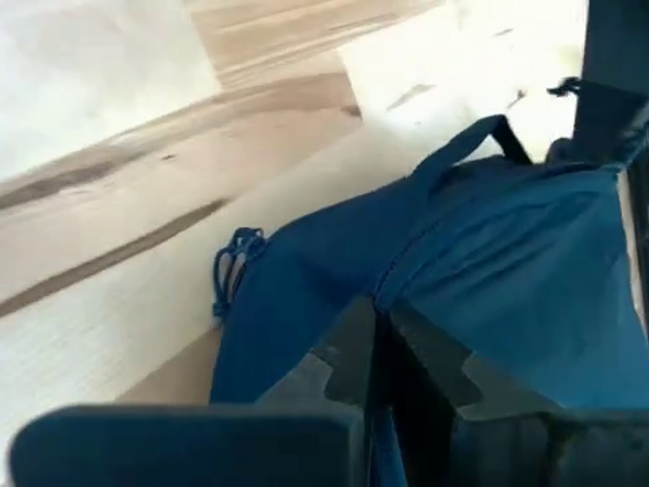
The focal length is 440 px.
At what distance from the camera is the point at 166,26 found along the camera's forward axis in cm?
17.5

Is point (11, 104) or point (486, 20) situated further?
point (486, 20)

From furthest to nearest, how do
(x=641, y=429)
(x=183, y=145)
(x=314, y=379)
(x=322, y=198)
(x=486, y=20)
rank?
(x=486, y=20), (x=322, y=198), (x=183, y=145), (x=314, y=379), (x=641, y=429)

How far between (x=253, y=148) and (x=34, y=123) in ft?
0.274

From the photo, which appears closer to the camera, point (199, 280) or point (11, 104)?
point (11, 104)

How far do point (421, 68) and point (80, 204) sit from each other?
0.684ft

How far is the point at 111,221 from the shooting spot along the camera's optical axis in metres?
0.167

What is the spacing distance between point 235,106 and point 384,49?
0.347ft

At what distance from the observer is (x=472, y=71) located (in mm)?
305

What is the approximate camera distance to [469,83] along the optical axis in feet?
0.997

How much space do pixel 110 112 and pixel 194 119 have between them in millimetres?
32

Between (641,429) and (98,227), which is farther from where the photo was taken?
(98,227)

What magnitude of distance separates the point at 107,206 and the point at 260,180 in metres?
0.066

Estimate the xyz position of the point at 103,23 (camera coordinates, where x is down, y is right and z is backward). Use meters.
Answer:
(-0.080, -0.081, -0.161)

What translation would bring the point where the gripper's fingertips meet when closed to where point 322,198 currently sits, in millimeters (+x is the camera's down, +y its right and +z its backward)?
(-41, -15, -120)

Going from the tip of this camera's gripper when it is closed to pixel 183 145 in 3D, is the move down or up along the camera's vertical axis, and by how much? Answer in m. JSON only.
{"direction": "up", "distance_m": 0.058}

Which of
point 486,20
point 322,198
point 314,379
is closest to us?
point 314,379

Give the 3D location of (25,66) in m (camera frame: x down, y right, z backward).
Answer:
(-0.059, -0.099, -0.148)

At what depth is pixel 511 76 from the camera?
33.8 cm

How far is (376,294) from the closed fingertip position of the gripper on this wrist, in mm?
8

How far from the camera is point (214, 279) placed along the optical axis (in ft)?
0.634

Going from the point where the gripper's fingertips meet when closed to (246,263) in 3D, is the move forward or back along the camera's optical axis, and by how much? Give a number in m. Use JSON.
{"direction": "forward", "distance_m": 0.085}

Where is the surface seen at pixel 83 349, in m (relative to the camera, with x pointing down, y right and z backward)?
(0.039, -0.088, -0.163)

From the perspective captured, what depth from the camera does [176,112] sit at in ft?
0.589

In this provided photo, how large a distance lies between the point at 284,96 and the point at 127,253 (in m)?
0.102

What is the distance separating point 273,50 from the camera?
206mm

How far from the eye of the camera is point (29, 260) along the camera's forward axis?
15.1 centimetres
